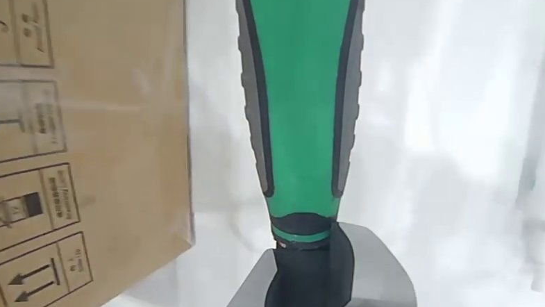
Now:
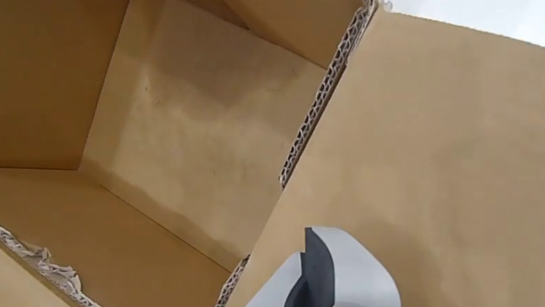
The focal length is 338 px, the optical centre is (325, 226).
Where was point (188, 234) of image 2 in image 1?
hidden
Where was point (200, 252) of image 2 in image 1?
hidden
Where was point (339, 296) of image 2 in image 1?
moved
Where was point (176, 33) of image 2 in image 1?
out of view
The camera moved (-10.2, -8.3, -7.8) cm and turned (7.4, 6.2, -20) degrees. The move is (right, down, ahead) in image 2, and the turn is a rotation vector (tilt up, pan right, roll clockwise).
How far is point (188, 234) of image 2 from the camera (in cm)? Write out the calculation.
Same point in image 1: hidden, so can't triangulate
Depth ≈ 36.7 cm
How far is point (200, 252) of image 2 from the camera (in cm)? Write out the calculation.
Same point in image 1: hidden, so can't triangulate
Depth ≈ 36.6 cm
